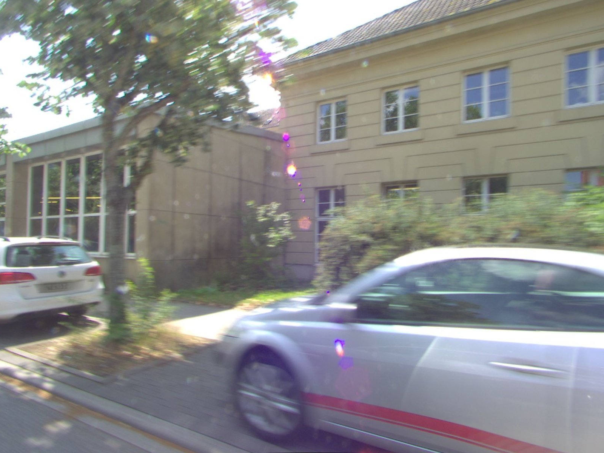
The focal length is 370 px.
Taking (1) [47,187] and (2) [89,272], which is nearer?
(2) [89,272]

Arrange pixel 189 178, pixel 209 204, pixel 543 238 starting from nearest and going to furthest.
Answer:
pixel 543 238 → pixel 189 178 → pixel 209 204

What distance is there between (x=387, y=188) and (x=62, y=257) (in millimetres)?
10783

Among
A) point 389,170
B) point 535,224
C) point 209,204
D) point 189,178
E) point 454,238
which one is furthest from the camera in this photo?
point 389,170

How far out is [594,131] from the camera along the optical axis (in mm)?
9477

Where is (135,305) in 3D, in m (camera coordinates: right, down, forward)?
(-3.64, 1.66, 8.16)

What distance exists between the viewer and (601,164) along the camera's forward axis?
9347 millimetres

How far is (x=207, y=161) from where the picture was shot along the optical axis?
1101cm

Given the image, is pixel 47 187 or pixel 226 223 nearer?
pixel 226 223

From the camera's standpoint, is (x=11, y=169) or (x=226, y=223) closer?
(x=226, y=223)

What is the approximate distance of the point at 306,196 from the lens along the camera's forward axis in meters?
14.1

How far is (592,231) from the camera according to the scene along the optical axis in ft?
18.1

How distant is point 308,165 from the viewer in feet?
46.1

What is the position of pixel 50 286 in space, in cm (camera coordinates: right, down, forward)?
(-397, 91, 591)

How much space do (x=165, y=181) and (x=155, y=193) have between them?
18.6 inches

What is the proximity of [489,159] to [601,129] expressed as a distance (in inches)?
105

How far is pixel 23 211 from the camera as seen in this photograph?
13.7 m

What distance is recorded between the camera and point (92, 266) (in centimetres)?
644

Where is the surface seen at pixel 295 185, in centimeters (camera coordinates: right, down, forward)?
(-27, -151, 1436)

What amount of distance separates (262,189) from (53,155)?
6931mm

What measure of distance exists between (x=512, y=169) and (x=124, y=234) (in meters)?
10.1

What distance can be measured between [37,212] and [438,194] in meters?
14.5

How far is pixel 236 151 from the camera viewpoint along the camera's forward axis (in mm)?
12113
